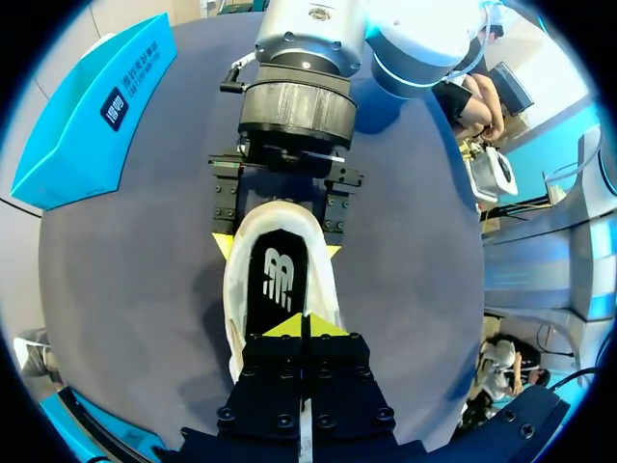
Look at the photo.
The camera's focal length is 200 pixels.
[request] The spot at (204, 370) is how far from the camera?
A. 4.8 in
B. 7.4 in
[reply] B
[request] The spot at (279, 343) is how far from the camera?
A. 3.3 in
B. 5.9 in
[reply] A
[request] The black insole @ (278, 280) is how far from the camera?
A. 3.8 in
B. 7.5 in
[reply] B
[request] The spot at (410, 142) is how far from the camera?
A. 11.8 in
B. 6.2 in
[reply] A
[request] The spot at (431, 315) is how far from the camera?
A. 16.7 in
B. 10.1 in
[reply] B
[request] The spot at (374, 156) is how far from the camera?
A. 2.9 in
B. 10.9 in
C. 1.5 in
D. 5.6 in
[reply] B
